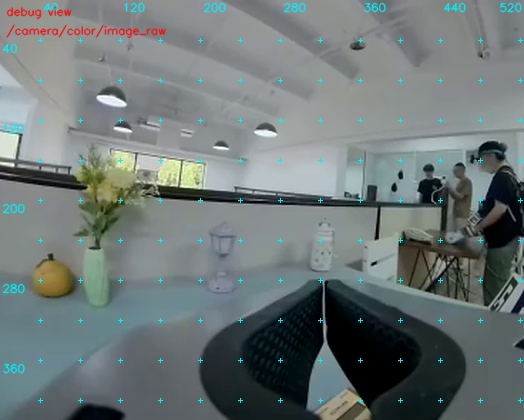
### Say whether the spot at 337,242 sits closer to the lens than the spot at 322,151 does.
yes

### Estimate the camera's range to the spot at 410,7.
about 1.55m

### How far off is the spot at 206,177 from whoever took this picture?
about 5.41m

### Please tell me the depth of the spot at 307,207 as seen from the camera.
about 0.89m

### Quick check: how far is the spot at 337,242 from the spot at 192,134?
about 5.58m

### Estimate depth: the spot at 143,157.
about 5.21m

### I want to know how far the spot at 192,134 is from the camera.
about 5.64m

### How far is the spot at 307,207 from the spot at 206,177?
about 4.86m

